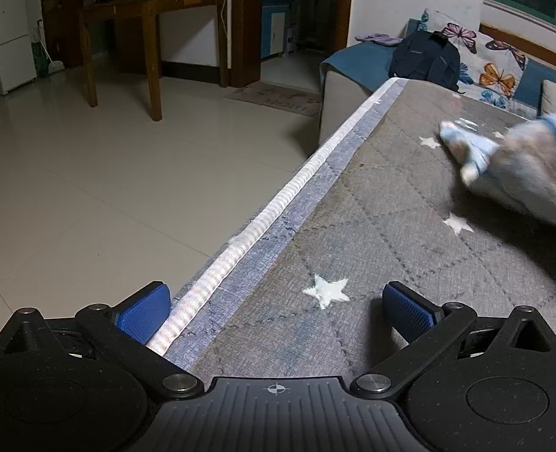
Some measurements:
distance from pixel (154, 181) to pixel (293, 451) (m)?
1.478 m
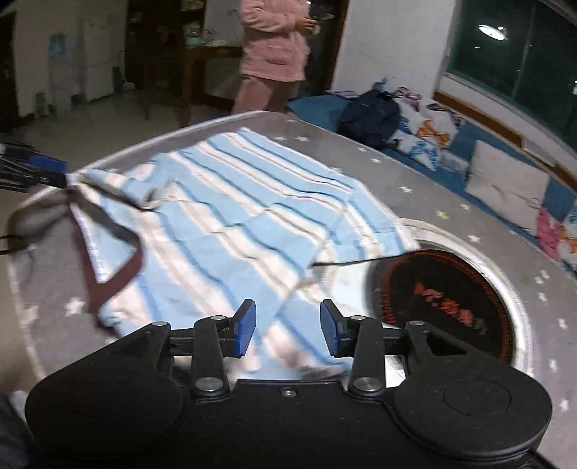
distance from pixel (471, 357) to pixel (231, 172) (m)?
0.391 m
